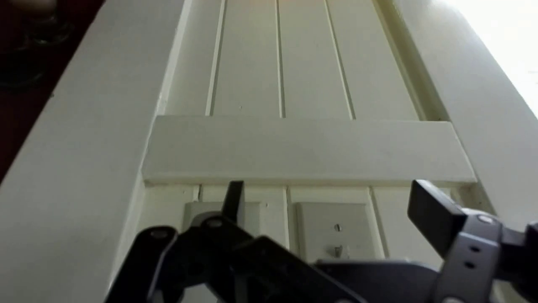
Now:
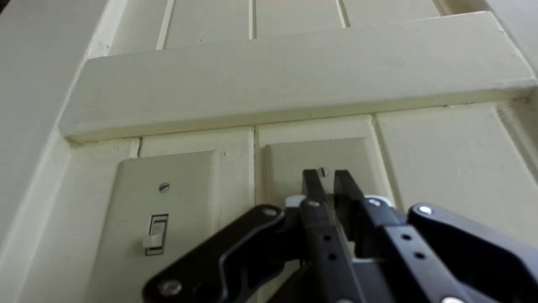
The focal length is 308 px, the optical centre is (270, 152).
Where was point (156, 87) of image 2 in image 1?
[217, 148]
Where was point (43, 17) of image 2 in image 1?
[113, 69]
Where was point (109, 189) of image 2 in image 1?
[180, 224]
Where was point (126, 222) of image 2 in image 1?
hidden
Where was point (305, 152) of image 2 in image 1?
[325, 211]
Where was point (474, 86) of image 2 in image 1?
[437, 177]
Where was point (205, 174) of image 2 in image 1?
[254, 220]
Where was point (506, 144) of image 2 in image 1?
hidden
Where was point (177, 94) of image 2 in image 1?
[233, 156]
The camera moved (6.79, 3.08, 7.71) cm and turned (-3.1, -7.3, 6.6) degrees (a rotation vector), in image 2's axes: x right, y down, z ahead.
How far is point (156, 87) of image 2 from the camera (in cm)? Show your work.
Match in image 1: (217, 148)
Lens distortion: small
Without the rotation = (217, 148) rotated by (3.1, 7.3, -6.6) degrees = (256, 135)
Shift in x = 256 − 156 = 100 px
Pixels from centre = 256 − 270 = -14 px
Depth = (focal length × move right − pixels from centre × move ahead) / shift = (308 × 6.79 − (-14) × 7.71) / 100 = (2091.32 − (-107.94)) / 100 = 2199.26 / 100 = 22.0 cm
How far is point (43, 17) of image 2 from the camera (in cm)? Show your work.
Match in image 1: (113, 69)
Lens distortion: small
Without the rotation = (113, 69) rotated by (3.1, 7.3, -6.6) degrees = (149, 72)
Shift in x = 149 − 43 = 106 px
Pixels from centre = 149 − 270 = -121 px
Depth = (focal length × move right − pixels from centre × move ahead) / shift = (308 × 6.79 − (-121) × 7.71) / 106 = (2091.32 − (-932.91)) / 106 = 3024.23 / 106 = 28.5 cm
